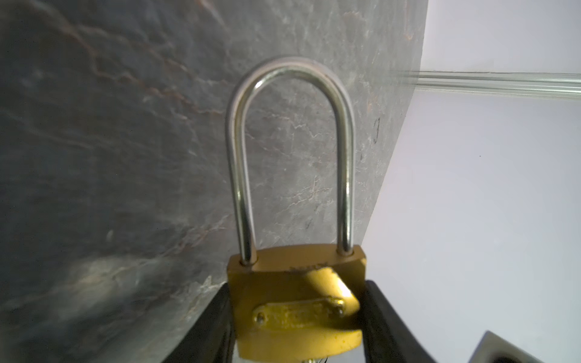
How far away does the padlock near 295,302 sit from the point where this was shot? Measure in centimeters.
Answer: About 7.9 cm
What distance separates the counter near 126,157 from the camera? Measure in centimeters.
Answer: About 6.5 cm
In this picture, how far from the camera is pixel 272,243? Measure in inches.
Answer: About 6.0 in
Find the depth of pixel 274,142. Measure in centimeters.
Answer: About 12.5 cm
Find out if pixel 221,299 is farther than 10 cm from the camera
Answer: No
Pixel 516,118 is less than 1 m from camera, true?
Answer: Yes
